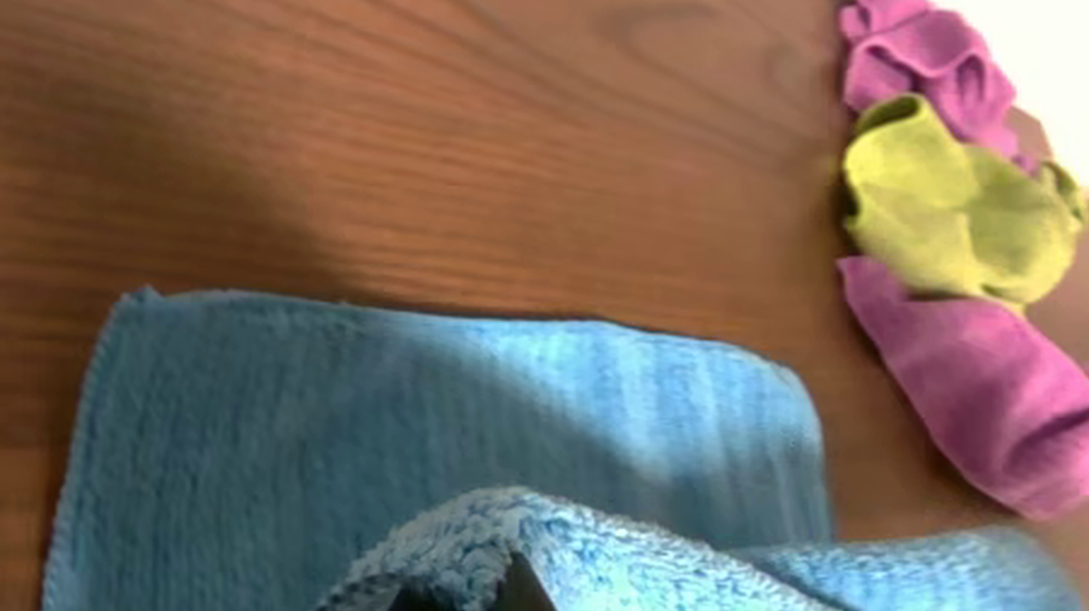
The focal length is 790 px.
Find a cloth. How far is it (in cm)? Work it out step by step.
Pixel: (1032, 433)
Endpoints: (959, 469), (1023, 320)
Apparent size = √((1023 − 959)² + (469 − 320)²) = 162 px
Physical size ≈ 8.8 cm
Distance = focal length × physical size / apparent size = 790 × 8.8 / 162 = 42.9 cm
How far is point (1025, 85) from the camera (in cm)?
70.4
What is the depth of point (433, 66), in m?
0.276
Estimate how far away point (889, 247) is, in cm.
42.2
